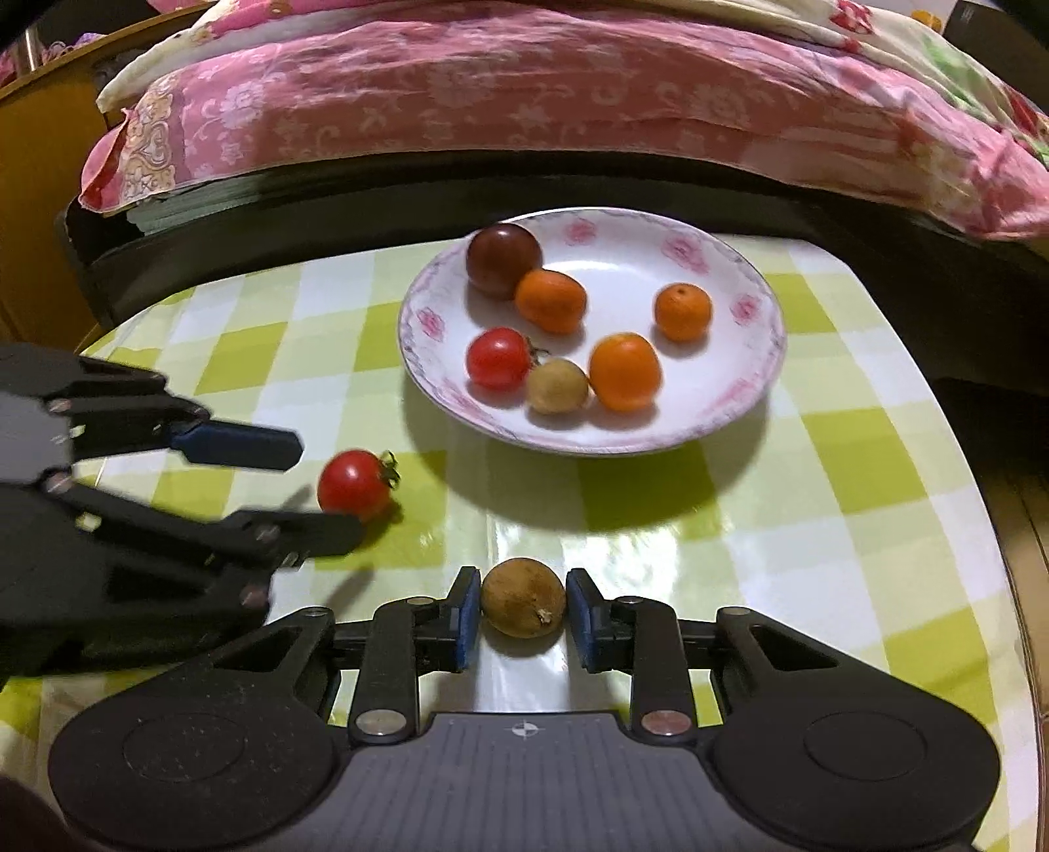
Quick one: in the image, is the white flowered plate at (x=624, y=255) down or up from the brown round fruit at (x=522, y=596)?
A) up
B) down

A

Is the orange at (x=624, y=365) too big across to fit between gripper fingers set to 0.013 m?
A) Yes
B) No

A

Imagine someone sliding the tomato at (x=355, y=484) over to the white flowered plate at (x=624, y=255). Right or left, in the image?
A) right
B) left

A

